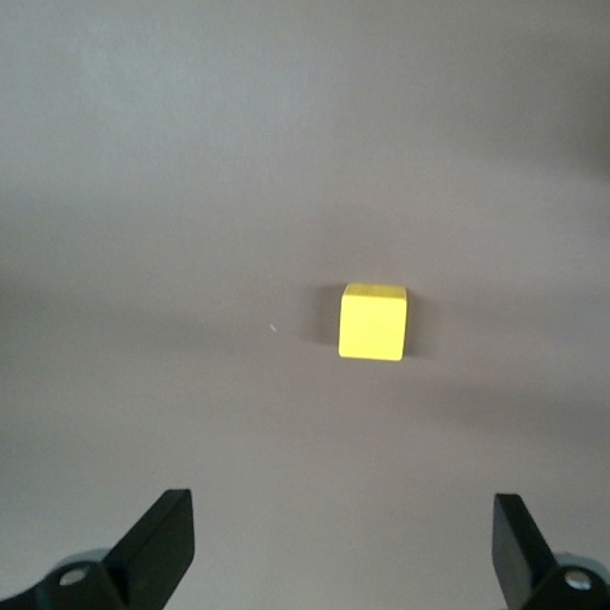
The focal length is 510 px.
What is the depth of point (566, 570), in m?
0.109
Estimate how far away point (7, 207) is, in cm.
42.7
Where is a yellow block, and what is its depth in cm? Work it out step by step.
Pixel: (373, 310)
Opposite edges: (370, 359), (375, 285)
Span in pixels = √((375 − 370)² + (359 − 285)²) = 74 px
Physical span ≈ 6.0 cm
Depth = focal length × physical span ÷ span in pixels = 510 × 6.0 ÷ 74 = 41.4 cm
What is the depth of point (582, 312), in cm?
43.7
